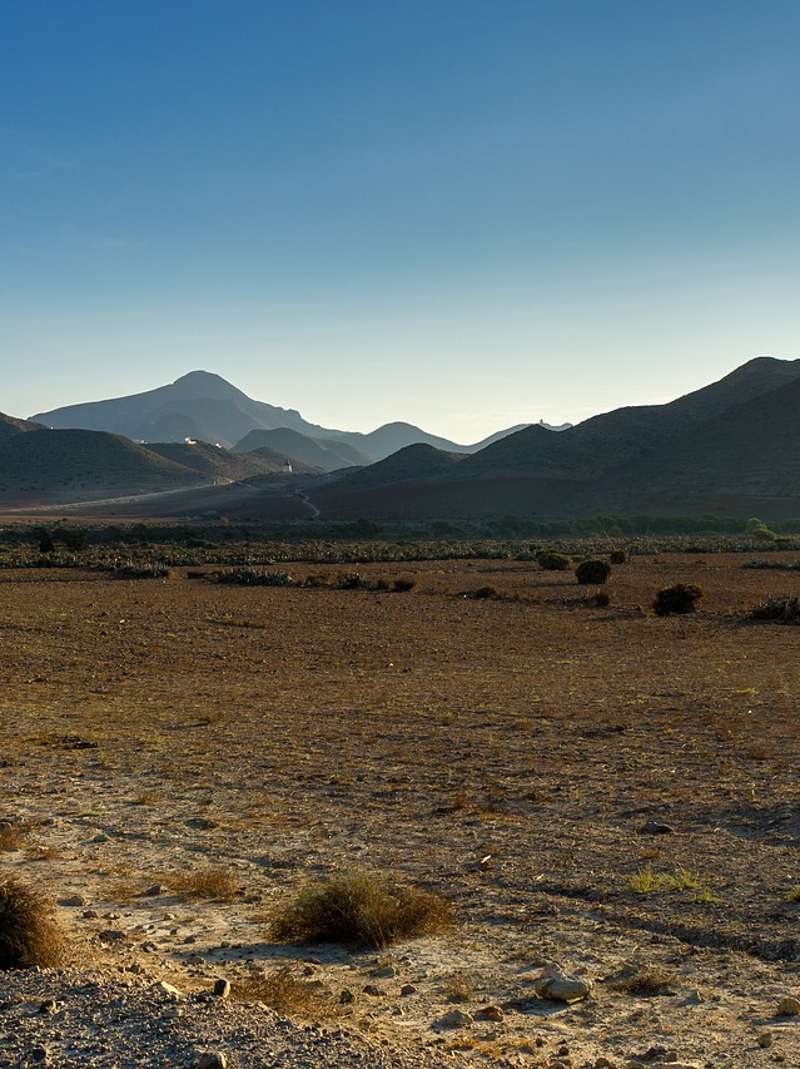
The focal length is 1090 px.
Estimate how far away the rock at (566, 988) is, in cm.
712.9
